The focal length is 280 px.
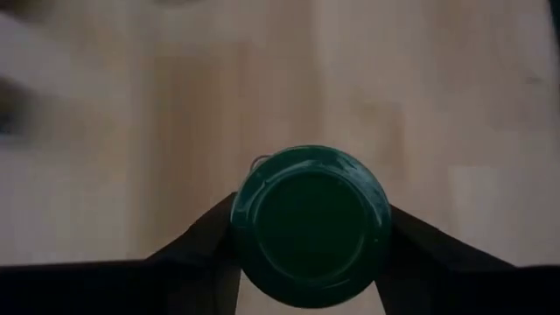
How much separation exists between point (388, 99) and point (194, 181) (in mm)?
245

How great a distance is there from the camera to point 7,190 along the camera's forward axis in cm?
37.6

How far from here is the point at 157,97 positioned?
36.5 centimetres

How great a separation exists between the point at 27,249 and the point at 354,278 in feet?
1.503

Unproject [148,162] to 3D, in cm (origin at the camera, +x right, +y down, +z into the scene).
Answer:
(-16.8, 0.2, 35.3)

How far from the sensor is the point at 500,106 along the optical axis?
30.2 centimetres

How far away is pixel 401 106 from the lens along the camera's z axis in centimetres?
31.7

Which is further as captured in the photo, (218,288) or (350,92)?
(350,92)

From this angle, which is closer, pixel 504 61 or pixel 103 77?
pixel 504 61

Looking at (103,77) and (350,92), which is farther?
(103,77)

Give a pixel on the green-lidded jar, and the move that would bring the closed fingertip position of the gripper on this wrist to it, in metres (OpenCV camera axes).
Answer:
[308,225], offset (-0.003, -0.002, -0.036)

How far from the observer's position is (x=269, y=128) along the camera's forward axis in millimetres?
336

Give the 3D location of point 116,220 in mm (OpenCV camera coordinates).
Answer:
(-205, 75, 348)

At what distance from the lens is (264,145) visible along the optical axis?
13.15 inches

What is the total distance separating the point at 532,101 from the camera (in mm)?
298

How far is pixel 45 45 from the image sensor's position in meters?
0.404

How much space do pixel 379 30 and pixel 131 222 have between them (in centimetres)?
37.7
